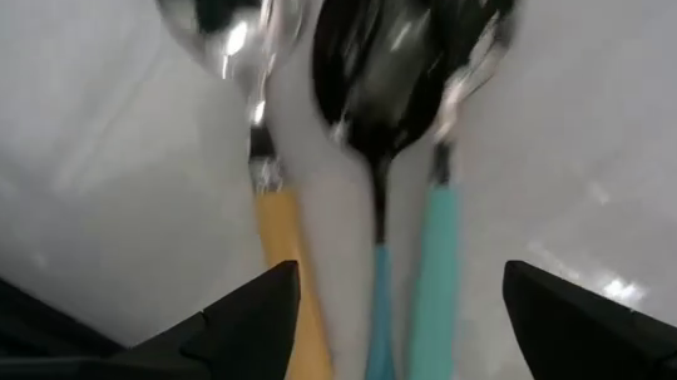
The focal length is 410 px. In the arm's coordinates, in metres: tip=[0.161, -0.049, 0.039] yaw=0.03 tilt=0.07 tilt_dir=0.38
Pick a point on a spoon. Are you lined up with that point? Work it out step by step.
Spoon: pixel (233, 16)
Where the gripper would land: (382, 211)
Gap right in the image ≈ -0.050 m
Gap up in the image ≈ 0.071 m
Image right, in the arm's axes = (cos(yaw), sin(yaw)) = (cos(0.03), sin(0.03)) = (1.000, 0.030)
Image up, in the arm's axes = (-sin(yaw), cos(yaw)) = (-0.030, 1.000)
Move = gap right · image right + gap up · image up = -0.050 · (1.000, 0.030) + 0.071 · (-0.030, 1.000) = (-0.052, 0.069) m
New position = tip + move = (0.161, -0.049) + (-0.052, 0.069) = (0.109, 0.020) m
Distance to move = √((-0.052)² + 0.069²) = 0.086 m
Lined up (within 0.02 m)? 0.086 ≥ 0.02, so no
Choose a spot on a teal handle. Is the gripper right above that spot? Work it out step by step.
Teal handle: pixel (434, 310)
Where the gripper would land: (382, 211)
Gap right in the image ≈ 0.024 m
Gap up in the image ≈ -0.046 m
Image right, in the arm's axes = (cos(yaw), sin(yaw)) = (cos(0.03), sin(0.03)) = (1.000, 0.030)
Image up, in the arm's axes = (-sin(yaw), cos(yaw)) = (-0.030, 1.000)
Move = gap right · image right + gap up · image up = 0.024 · (1.000, 0.030) + (-0.046) · (-0.030, 1.000) = (0.025, -0.045) m
New position = tip + move = (0.161, -0.049) + (0.025, -0.045) = (0.186, -0.094) m
Distance to move = √(0.025² + (-0.045)²) = 0.051 m
Lined up (within 0.02 m)? 0.051 ≥ 0.02, so no
